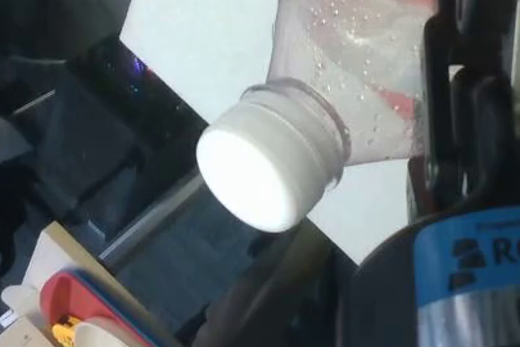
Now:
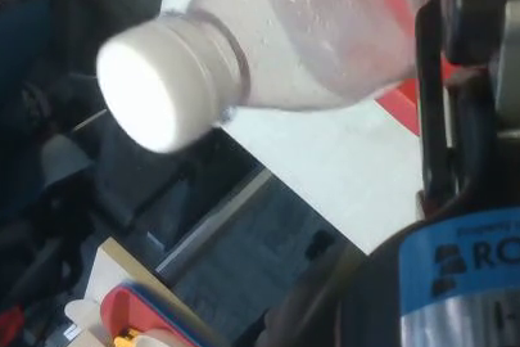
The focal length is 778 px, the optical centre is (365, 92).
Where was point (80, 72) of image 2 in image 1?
[23, 56]
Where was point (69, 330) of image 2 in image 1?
[5, 317]
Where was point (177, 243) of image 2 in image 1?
[118, 234]
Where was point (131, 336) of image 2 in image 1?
[71, 323]
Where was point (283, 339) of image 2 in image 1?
[224, 334]
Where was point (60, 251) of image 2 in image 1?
out of view
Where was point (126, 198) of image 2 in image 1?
[69, 184]
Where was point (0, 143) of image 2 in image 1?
out of view
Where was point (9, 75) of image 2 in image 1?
out of view
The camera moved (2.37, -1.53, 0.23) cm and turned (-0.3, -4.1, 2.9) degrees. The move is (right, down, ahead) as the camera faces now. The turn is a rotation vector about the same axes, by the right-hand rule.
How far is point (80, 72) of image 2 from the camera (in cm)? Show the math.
Same point in image 1: (23, 56)
Lens distortion: small
With the camera's turn undone = (23, 56) rotated by (0.3, 4.1, -2.9) degrees = (86, 68)
Shift in x = 86 − 80 = 6 px, too small to triangulate
Depth by eye ≈ 256.8 cm
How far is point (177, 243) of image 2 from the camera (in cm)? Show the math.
Same point in image 1: (118, 234)
Lens distortion: small
With the camera's turn undone = (118, 234) rotated by (0.3, 4.1, -2.9) degrees = (185, 238)
Shift in x = 185 − 177 = 8 px, too small to triangulate
Depth by eye ≈ 169.9 cm
